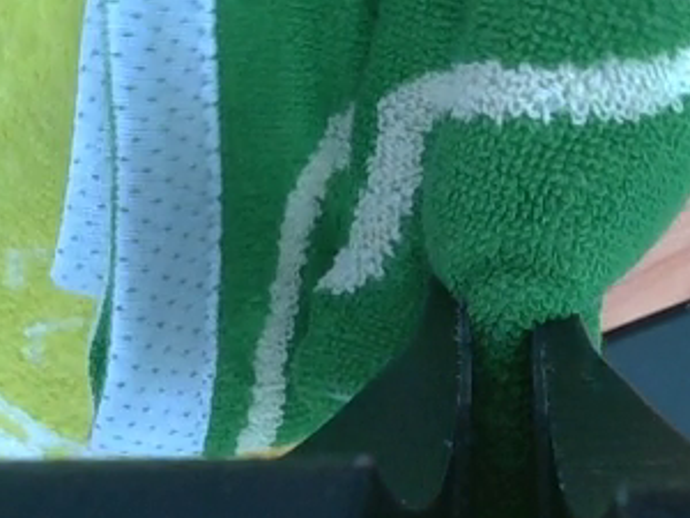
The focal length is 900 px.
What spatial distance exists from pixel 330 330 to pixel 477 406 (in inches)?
2.11

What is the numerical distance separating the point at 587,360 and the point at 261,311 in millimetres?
64

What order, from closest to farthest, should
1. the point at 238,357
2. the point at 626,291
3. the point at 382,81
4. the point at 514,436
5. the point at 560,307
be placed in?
the point at 514,436 < the point at 560,307 < the point at 382,81 < the point at 238,357 < the point at 626,291

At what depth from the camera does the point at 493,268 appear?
4.38 inches

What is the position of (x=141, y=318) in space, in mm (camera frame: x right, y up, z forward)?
(-31, -9, 150)

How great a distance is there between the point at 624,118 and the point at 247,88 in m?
0.062

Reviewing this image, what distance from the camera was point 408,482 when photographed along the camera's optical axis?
72 millimetres

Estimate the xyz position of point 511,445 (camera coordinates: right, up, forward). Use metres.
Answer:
(0.018, -0.020, 0.095)

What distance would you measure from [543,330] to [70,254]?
0.083 m

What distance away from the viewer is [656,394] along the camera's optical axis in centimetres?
19.9

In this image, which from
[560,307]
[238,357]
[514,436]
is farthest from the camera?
[238,357]

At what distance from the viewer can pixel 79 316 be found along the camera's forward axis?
6.46 inches

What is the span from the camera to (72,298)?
16.3 cm

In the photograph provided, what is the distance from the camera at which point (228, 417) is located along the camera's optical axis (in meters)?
0.157

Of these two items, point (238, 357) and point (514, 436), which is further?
point (238, 357)

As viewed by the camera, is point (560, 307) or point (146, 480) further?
point (560, 307)

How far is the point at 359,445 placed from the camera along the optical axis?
83 millimetres

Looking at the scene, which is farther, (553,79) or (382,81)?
(382,81)

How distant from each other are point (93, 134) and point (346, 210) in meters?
0.043

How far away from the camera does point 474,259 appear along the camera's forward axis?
0.112 metres

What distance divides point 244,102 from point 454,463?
8.2 cm

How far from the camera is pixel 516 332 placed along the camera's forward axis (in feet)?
0.371

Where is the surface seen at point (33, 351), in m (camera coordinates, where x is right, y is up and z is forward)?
(-0.052, -0.015, 0.166)
